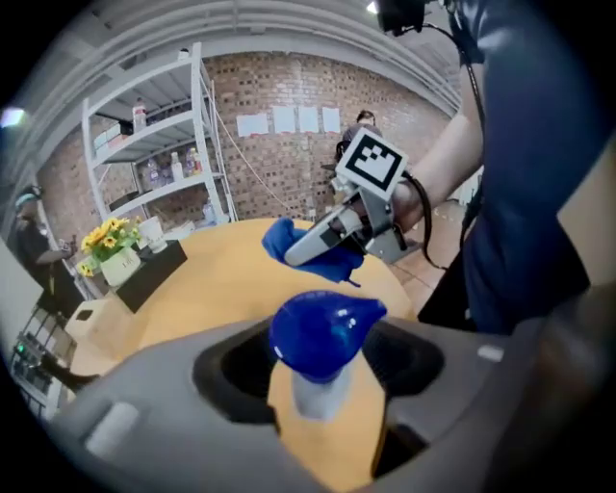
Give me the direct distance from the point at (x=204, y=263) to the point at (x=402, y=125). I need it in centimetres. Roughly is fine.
about 290 centimetres
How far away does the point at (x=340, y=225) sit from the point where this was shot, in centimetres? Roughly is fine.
about 16 centimetres
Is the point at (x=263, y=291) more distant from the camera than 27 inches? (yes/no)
no
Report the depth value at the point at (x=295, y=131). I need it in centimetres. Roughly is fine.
about 129 centimetres
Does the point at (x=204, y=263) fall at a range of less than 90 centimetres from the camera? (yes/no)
yes
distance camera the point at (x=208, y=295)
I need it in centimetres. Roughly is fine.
about 27 centimetres
